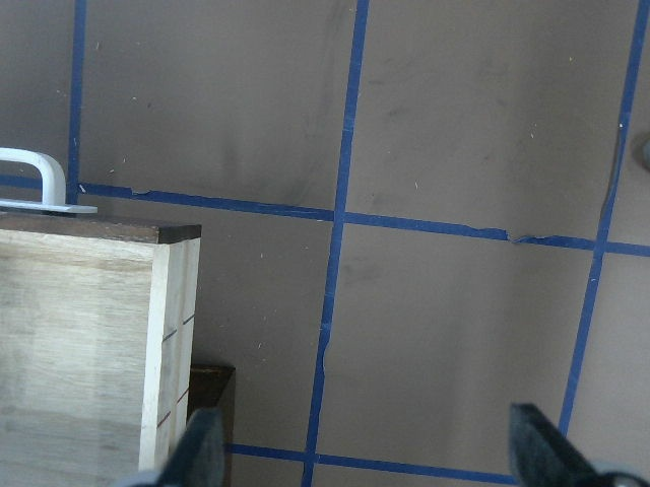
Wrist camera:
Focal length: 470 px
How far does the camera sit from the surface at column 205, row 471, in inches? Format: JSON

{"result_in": 4.9}

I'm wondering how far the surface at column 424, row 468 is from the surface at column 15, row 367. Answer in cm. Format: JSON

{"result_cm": 36.6}

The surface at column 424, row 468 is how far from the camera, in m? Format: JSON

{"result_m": 0.463}

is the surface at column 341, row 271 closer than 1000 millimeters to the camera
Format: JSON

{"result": true}

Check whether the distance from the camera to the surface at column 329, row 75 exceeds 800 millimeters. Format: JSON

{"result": false}

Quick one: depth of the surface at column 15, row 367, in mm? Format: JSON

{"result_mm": 322}

